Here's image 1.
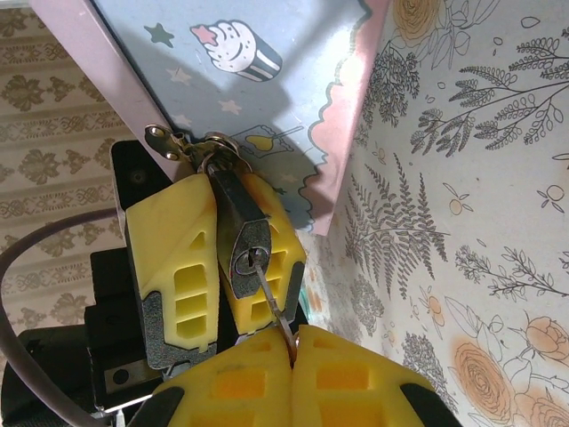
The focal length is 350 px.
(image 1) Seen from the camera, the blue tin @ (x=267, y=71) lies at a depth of 74 mm.
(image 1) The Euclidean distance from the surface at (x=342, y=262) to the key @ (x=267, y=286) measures 258 mm.
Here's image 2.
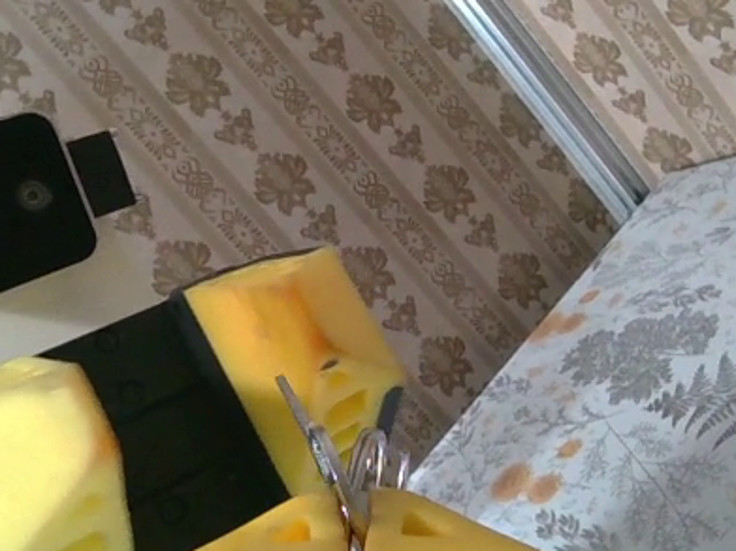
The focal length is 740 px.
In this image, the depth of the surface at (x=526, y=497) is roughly 565 mm.
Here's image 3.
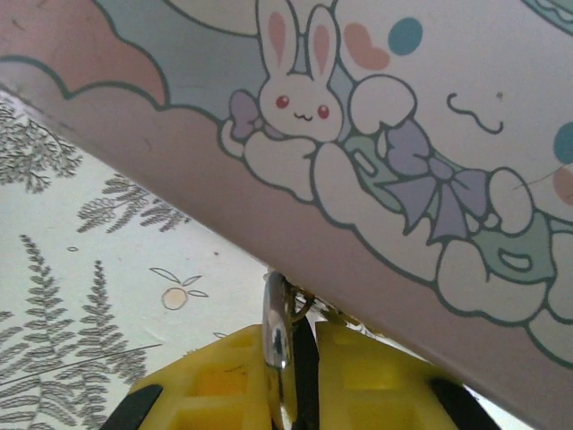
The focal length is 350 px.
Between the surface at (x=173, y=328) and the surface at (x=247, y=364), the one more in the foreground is the surface at (x=247, y=364).
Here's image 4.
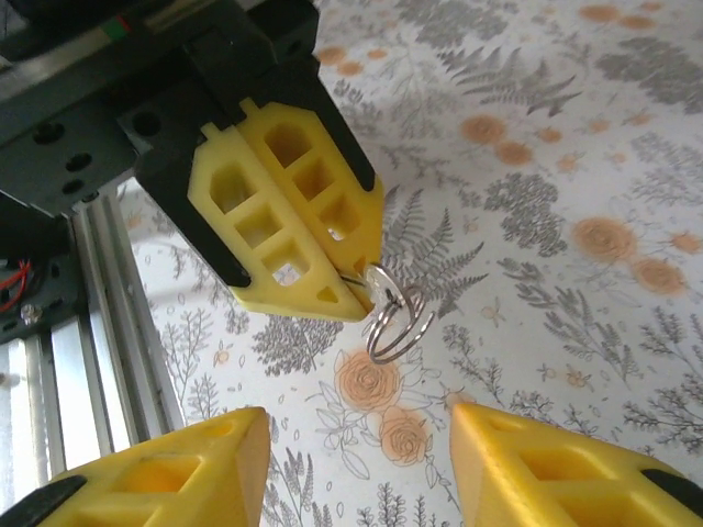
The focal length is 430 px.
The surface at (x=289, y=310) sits 114 mm from the camera.
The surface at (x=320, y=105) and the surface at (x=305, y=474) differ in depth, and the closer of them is the surface at (x=320, y=105).
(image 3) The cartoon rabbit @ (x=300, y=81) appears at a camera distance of 57 mm.
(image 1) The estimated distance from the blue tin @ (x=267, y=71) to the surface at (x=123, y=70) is 38 mm.
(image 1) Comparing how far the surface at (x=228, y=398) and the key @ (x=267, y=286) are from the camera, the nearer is the surface at (x=228, y=398).
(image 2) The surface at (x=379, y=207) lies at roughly 818 mm from the camera.
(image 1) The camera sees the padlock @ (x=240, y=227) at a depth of 95 mm.
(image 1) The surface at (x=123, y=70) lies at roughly 85 mm from the camera.
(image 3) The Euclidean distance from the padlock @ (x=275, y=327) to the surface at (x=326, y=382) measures 15 mm.
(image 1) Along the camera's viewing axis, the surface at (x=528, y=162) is 125 mm out.
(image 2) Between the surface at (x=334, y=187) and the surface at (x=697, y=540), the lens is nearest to the surface at (x=697, y=540).
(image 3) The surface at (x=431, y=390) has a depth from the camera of 60 mm.
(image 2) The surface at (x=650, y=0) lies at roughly 724 mm from the camera.
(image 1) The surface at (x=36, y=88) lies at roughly 656 mm from the camera.
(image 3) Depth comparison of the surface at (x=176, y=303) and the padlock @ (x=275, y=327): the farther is the surface at (x=176, y=303).
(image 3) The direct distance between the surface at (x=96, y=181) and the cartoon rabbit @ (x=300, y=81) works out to 104 mm.
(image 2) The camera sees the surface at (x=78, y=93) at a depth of 708 mm.
